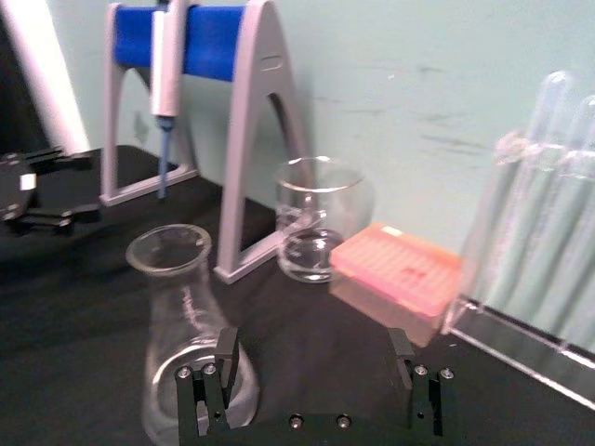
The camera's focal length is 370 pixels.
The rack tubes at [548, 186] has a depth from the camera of 0.299 m.
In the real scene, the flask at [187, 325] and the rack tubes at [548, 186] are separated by 0.300 m, point to point.
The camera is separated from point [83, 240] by 0.480 m.
